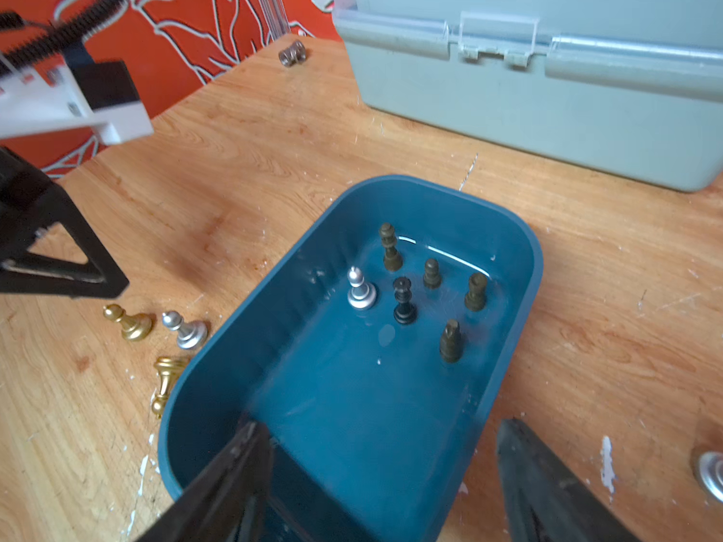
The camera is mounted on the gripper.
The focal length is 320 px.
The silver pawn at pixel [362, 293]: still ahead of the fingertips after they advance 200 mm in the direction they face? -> No
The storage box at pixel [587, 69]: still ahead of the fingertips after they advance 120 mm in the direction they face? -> Yes
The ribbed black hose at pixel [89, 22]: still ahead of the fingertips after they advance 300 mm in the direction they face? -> No
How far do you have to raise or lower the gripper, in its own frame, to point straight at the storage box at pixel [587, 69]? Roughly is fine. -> 95 mm up
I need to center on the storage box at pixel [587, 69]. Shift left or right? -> Right
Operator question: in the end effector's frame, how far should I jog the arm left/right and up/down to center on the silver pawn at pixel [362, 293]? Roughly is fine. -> 20 mm to the left / 64 mm down
